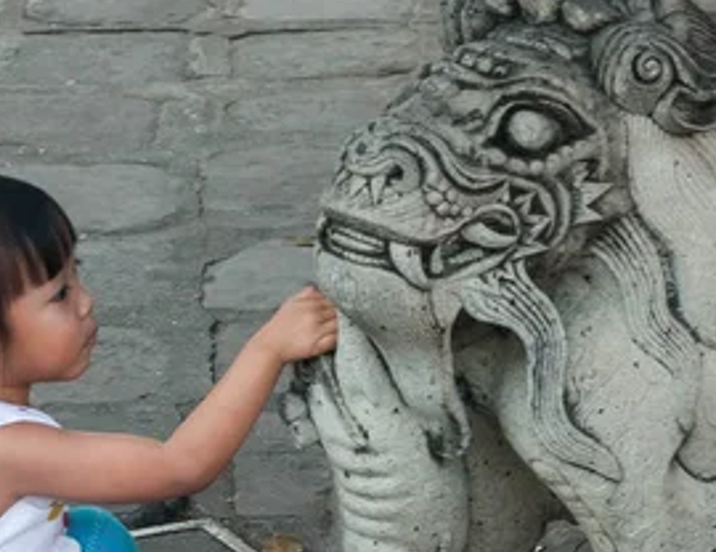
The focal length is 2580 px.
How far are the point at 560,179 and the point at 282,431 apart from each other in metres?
1.85

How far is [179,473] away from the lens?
3.36m

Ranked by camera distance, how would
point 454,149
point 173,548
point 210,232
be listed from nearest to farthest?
point 454,149 < point 173,548 < point 210,232

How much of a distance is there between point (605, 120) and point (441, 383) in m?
0.37

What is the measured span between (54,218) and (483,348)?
2.04 feet

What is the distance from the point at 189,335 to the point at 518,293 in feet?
7.46

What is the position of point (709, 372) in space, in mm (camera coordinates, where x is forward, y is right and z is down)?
(3132, 428, 118)

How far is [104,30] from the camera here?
285 inches

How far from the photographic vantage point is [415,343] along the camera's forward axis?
3104 mm

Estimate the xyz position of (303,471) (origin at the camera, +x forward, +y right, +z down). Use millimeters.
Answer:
(4643, -98, 351)

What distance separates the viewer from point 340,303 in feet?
10.1

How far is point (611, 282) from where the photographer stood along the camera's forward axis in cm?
310

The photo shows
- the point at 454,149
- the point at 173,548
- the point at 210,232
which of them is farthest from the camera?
the point at 210,232

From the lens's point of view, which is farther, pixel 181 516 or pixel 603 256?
pixel 181 516

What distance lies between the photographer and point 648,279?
309cm

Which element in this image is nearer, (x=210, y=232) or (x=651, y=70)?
(x=651, y=70)

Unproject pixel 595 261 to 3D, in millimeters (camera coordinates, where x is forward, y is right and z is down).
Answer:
(3109, 286, -18)

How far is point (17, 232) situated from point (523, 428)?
2.40ft

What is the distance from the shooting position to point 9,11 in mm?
7432

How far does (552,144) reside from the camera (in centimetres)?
305

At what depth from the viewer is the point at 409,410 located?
3179 mm

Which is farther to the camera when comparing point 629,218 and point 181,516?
point 181,516

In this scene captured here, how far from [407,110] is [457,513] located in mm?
528
